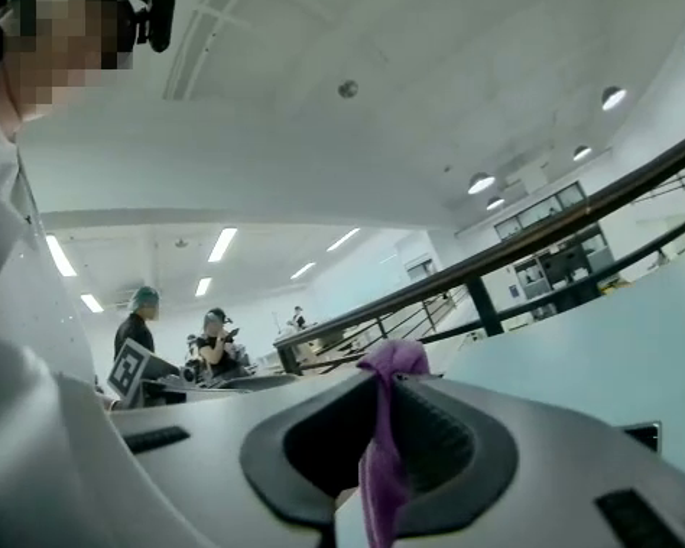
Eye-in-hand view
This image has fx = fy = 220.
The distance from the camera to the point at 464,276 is 27.3 inches.
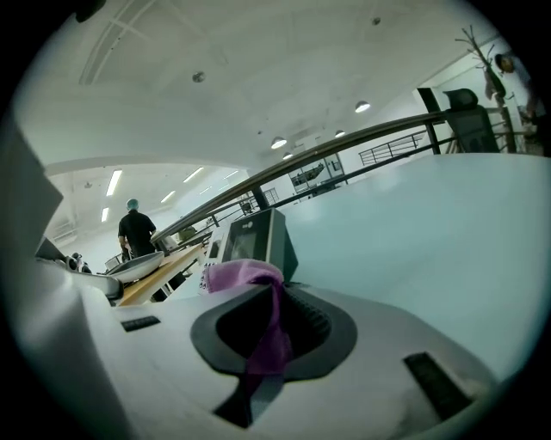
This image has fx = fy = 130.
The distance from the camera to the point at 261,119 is 141.6 inches.
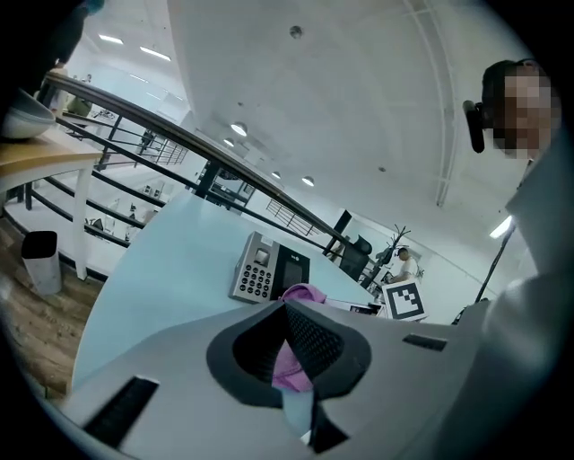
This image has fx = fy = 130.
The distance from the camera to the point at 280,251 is 11.1 inches.
